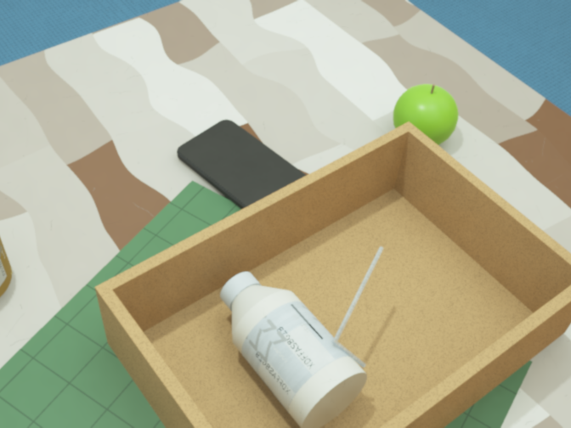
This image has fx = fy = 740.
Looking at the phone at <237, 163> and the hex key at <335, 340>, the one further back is the phone.
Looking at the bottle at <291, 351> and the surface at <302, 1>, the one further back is the surface at <302, 1>.
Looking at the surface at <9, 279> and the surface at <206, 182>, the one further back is the surface at <206, 182>.
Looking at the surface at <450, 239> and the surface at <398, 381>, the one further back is the surface at <450, 239>.
